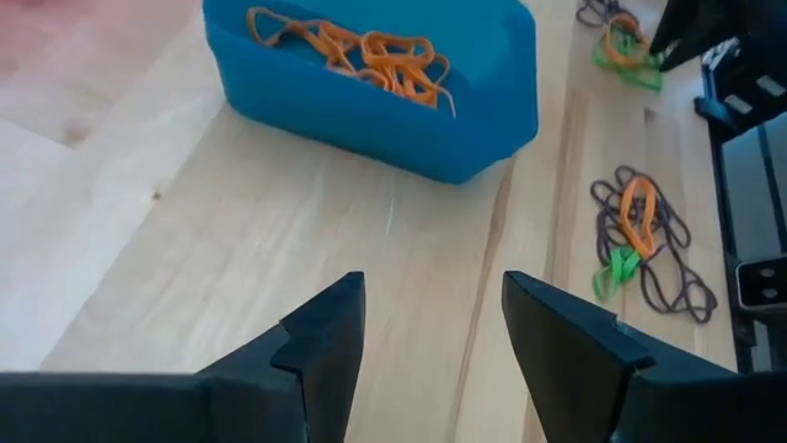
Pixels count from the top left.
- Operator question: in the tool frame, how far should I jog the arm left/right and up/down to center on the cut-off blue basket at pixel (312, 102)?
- Left 56 millimeters and up 44 millimeters.
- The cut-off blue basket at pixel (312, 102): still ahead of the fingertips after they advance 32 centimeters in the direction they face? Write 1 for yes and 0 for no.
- 0
